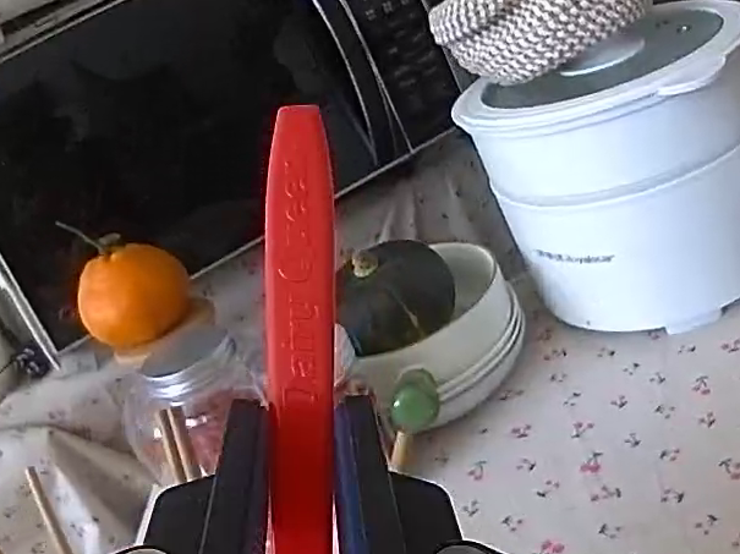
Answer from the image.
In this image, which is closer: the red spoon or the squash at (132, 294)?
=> red spoon
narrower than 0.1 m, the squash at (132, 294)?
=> yes
